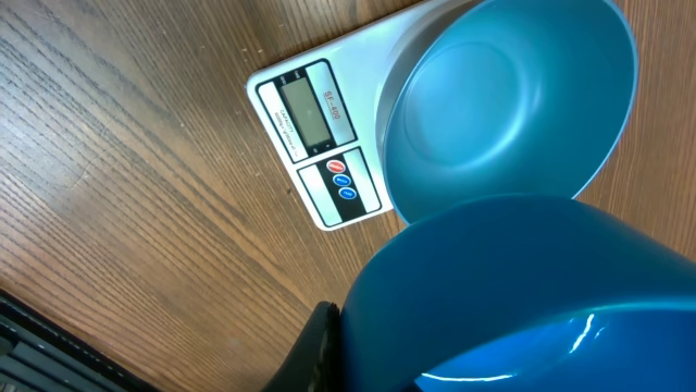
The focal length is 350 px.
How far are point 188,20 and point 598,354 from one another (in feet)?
0.89

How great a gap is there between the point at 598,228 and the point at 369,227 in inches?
11.19

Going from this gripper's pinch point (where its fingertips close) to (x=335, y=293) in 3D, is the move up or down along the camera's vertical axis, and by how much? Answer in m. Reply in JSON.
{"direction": "down", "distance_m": 0.074}

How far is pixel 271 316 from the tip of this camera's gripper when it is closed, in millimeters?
323

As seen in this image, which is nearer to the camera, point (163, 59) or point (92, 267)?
point (163, 59)

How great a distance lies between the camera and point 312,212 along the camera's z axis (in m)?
0.32

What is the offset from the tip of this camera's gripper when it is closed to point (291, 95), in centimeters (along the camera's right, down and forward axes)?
(-4.1, -10.7, 15.9)

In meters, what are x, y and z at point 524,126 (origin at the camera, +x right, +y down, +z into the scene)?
(0.140, -0.056, 0.282)

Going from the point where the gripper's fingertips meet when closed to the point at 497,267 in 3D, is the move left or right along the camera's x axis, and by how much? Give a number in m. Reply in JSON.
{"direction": "right", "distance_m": 0.031}

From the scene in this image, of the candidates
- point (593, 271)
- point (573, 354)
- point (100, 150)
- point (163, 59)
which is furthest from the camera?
point (100, 150)

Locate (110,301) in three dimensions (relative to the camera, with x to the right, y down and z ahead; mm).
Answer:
(-225, 97, 328)

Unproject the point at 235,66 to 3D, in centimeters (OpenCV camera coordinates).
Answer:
(-8.2, -9.3, 25.1)

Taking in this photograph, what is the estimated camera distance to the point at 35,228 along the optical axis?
0.28m

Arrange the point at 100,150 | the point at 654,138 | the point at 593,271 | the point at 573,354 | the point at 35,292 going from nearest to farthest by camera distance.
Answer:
the point at 593,271
the point at 573,354
the point at 100,150
the point at 35,292
the point at 654,138

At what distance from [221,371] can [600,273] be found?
0.45 meters

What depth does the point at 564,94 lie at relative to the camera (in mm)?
252

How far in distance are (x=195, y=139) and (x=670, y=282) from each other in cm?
27.9

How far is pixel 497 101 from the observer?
0.898 feet

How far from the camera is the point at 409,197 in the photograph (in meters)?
0.26

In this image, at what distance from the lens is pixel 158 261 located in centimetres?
31.9

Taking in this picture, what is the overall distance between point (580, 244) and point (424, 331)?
3.7 cm

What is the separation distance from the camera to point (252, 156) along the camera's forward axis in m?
0.29

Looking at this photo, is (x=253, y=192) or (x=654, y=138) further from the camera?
(x=654, y=138)

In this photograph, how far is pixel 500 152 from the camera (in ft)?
0.96

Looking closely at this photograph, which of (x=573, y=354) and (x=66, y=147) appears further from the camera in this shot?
(x=66, y=147)

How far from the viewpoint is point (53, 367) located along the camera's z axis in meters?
0.34

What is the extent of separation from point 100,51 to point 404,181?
22.0cm
